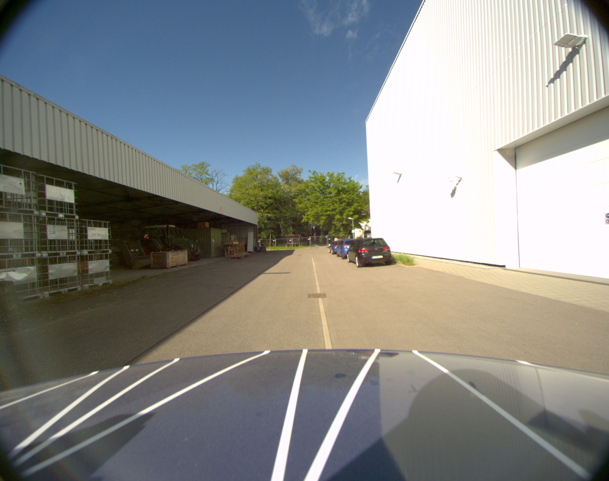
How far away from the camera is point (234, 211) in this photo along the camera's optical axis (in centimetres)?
2095

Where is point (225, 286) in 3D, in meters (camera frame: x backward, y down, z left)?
(-7.88, 1.60, 2.97)

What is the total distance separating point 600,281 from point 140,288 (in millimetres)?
14062

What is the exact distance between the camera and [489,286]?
6.22m

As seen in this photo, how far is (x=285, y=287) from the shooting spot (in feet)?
25.3

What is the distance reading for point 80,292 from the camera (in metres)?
6.85

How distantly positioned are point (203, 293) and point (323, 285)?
4.11 m

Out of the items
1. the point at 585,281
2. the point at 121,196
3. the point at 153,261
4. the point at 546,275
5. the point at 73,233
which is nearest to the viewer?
the point at 585,281

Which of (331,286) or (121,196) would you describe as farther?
(121,196)

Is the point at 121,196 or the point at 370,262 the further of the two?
the point at 121,196

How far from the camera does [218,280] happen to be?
9.07m

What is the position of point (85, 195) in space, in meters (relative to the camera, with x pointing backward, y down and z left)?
(-13.88, -3.05, 14.27)

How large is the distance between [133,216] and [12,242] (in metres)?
20.1

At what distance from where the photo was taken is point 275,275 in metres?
10.2

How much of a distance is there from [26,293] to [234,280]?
5651 mm

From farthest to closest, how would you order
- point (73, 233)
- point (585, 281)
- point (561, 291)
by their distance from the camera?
point (73, 233) > point (585, 281) > point (561, 291)

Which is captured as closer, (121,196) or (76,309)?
(76,309)

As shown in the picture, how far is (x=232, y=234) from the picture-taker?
92.9 feet

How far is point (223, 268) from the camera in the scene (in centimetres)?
1328

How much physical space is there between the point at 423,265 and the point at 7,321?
1373 centimetres

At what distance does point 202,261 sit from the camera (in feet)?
57.4

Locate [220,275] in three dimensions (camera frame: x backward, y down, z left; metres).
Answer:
(-10.38, 1.58, 4.13)

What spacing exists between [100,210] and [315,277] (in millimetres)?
19756
